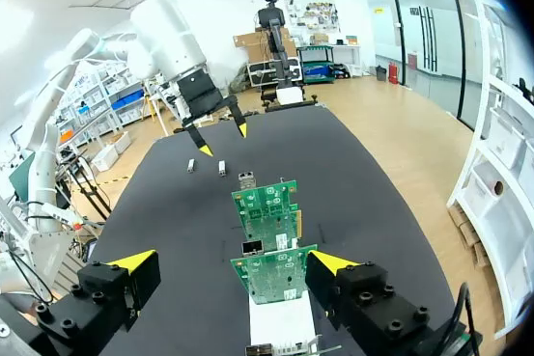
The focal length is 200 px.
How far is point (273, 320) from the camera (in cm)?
21.5
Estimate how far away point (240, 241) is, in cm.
33.0
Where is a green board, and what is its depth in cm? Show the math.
Position in the image: (270, 220)
Endpoints: (242, 223), (301, 212)
Span in pixels = √((301 − 242)² + (223 − 212)²) = 60 px
True span ≈ 6.8 cm
Distance from the camera = focal length × true span / span in pixels = 200 × 6.8 / 60 = 22.7 cm
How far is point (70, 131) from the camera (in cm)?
218.1
